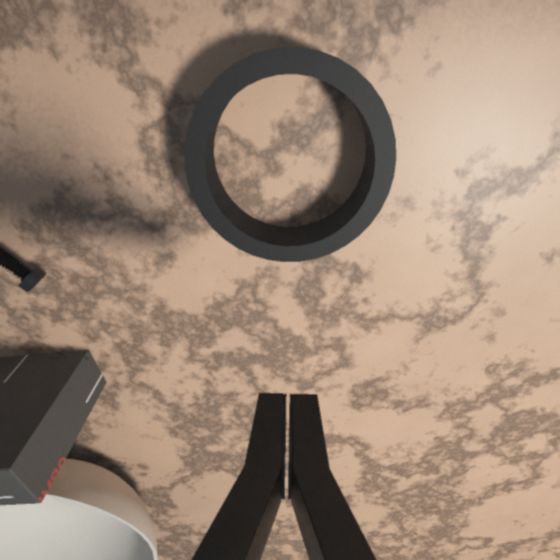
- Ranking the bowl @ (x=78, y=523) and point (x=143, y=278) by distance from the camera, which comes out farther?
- the bowl @ (x=78, y=523)
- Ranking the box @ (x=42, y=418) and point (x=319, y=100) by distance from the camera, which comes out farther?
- the box @ (x=42, y=418)
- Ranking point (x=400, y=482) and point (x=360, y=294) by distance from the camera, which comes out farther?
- point (x=400, y=482)
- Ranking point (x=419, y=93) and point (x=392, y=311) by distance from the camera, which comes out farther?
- point (x=392, y=311)
